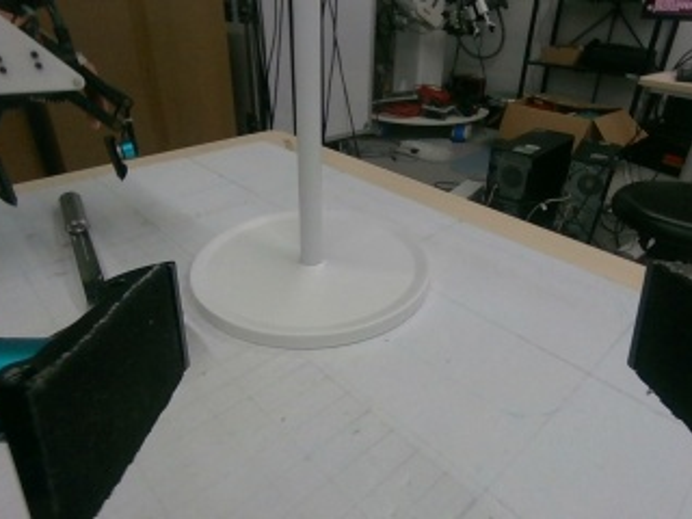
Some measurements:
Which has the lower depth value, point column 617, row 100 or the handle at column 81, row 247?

handle at column 81, row 247

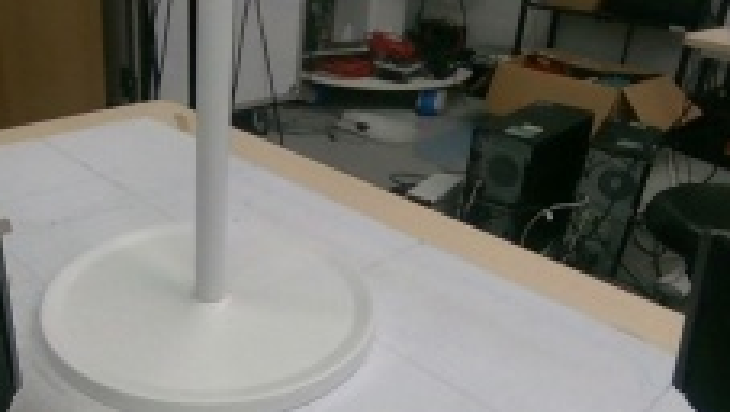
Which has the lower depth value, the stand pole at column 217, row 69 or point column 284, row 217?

stand pole at column 217, row 69

